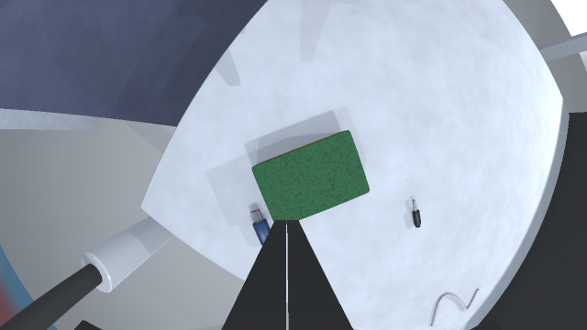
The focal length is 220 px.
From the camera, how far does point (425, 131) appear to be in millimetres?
264

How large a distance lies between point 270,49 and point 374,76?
5.43 inches

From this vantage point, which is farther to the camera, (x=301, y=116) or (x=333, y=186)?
(x=301, y=116)

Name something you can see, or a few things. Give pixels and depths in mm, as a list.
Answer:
- sponge (312, 178): 231 mm
- plug (260, 225): 258 mm

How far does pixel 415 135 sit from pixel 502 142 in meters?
0.21

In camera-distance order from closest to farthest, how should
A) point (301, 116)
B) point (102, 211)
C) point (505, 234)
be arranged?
1. point (301, 116)
2. point (505, 234)
3. point (102, 211)

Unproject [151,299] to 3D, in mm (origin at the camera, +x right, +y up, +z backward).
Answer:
(-1062, -1007, -1199)

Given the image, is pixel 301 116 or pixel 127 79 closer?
pixel 301 116

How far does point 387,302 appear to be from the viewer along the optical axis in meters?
0.29

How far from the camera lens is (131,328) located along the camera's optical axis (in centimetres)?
124.0

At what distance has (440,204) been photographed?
27.4 cm

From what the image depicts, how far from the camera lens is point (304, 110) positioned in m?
0.26

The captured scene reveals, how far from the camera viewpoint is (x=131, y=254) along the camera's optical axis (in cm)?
34.1

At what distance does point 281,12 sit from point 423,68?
212 millimetres

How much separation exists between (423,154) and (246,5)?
0.86 m

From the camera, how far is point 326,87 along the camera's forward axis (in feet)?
0.84

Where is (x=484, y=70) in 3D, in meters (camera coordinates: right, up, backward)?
(0.331, 0.164, -0.255)

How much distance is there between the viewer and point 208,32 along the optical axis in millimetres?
651
